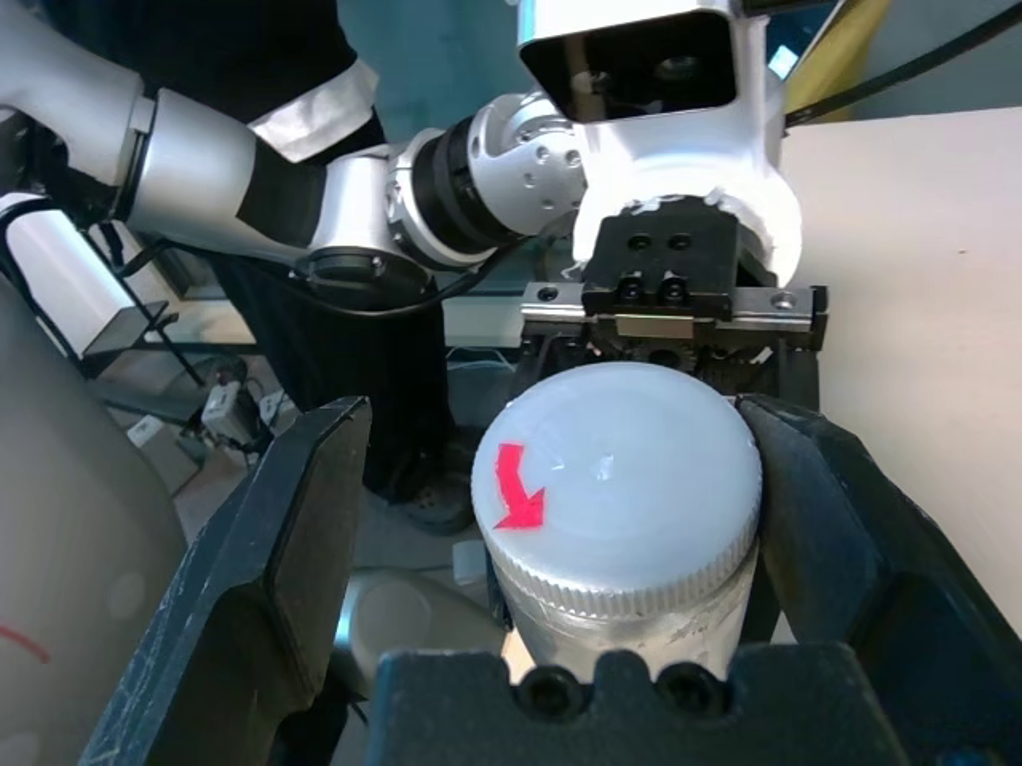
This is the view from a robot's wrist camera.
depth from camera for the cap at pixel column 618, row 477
Roughly 10.3 cm
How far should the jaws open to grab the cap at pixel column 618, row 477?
Roughly 4.7 cm
